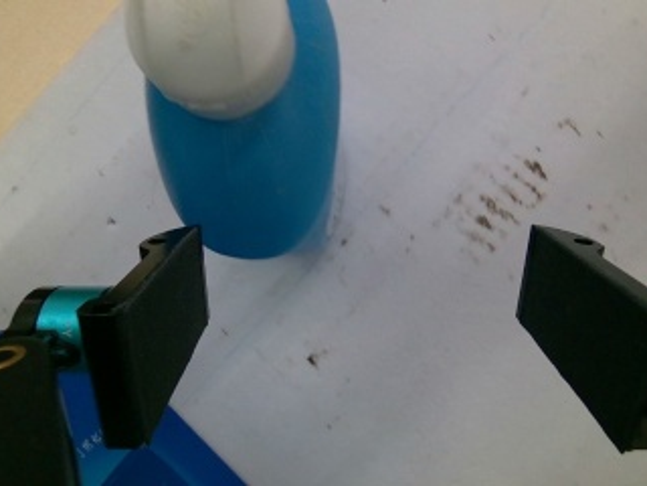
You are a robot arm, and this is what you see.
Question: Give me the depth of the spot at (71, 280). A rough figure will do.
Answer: Around 11 inches.

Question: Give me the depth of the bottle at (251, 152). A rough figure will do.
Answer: Around 4 inches.

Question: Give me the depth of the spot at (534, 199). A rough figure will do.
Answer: Around 11 inches.

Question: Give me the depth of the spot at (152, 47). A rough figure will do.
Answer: Around 3 inches.

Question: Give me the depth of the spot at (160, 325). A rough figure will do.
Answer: Around 3 inches.

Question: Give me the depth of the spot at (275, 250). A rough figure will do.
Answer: Around 5 inches.

